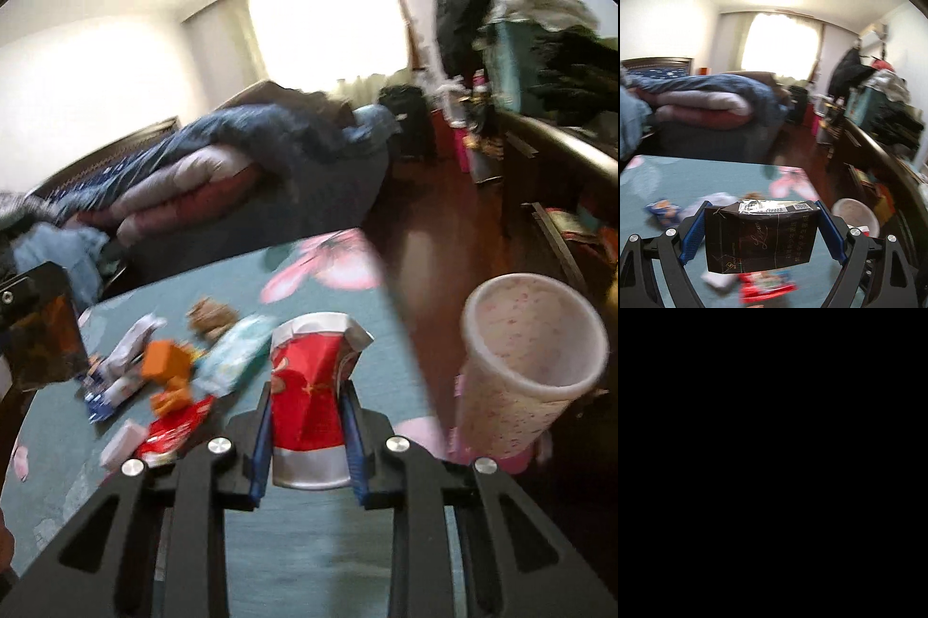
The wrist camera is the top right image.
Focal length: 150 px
Q: How far from the camera would you say the spot at (825,192) is, in cm?
A: 125.0
Q: How far from the camera would you say the bed located at (703,111) is, in cm?
A: 57.6
Q: How far from the camera would you say the spot at (839,95) is, in cm?
A: 148.3
Q: How far from the camera would you say the dark brown cigarette carton located at (761,239) is, in cm?
A: 9.0
Q: How far from the camera would you say the blue snack bag located at (664,211) is, in cm?
A: 18.8
